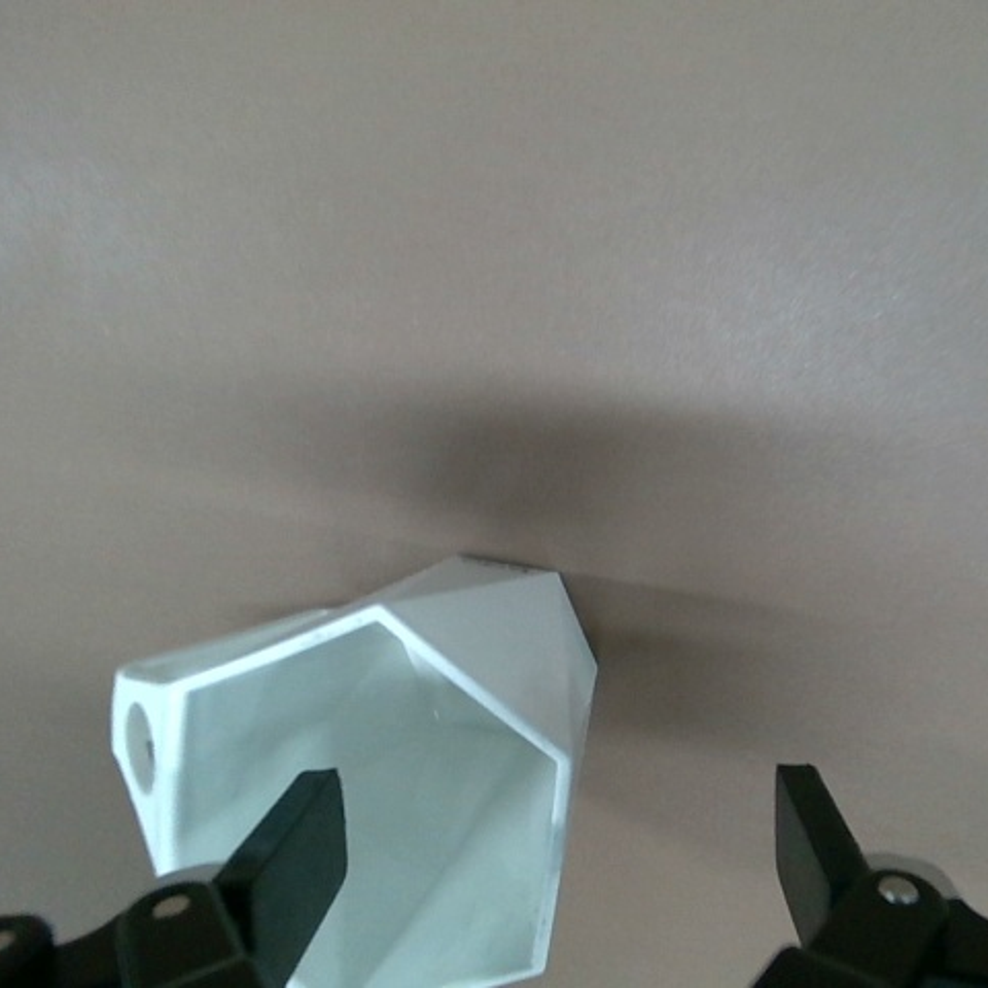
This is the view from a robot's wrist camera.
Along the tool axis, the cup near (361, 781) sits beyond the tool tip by 0.030 m.
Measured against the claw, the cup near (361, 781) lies left.
